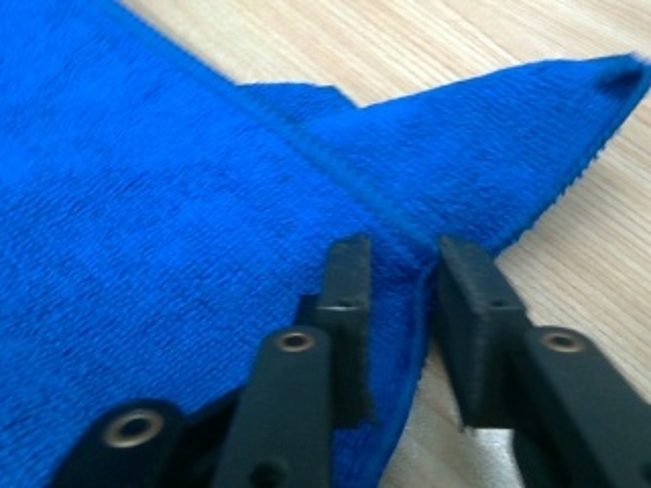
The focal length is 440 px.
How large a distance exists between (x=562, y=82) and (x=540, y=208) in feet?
0.115

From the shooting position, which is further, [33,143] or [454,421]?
[33,143]

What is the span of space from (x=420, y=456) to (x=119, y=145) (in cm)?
10.9

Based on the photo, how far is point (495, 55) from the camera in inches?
5.93

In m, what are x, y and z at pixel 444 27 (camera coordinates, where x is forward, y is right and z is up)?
(0.158, 0.044, 0.079)

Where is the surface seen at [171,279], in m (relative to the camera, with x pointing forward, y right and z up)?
(0.101, -0.034, -0.008)

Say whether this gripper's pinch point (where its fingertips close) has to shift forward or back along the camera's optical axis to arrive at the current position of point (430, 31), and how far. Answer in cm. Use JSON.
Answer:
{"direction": "forward", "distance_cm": 4.6}

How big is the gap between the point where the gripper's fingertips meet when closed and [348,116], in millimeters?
45

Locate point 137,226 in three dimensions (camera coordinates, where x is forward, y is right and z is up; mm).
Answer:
(107, -44, 4)

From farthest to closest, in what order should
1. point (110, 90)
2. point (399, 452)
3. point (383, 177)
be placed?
1. point (110, 90)
2. point (383, 177)
3. point (399, 452)

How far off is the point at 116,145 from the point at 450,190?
0.089 m

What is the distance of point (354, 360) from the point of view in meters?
0.073

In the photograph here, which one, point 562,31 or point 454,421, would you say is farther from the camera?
point 562,31

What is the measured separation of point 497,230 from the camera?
9.9cm

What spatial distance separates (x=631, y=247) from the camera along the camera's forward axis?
4.59 inches

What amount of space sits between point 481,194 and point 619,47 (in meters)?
0.100

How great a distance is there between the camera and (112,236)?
4.20 inches

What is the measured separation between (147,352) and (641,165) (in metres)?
0.146

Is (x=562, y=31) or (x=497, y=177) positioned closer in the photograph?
(x=497, y=177)

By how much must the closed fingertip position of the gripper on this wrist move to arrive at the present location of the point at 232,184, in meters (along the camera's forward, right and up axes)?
(0.002, -0.041, 0.021)

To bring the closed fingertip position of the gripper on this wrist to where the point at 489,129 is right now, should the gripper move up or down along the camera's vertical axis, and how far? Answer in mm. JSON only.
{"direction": "up", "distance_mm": 36}

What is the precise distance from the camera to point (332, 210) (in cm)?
10.6

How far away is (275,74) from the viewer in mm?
153

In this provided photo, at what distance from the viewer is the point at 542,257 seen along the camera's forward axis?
116mm

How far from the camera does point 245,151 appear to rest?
0.390ft

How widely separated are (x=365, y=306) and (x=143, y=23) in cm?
13.1

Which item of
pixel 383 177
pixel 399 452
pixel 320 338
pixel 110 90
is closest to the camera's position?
pixel 320 338
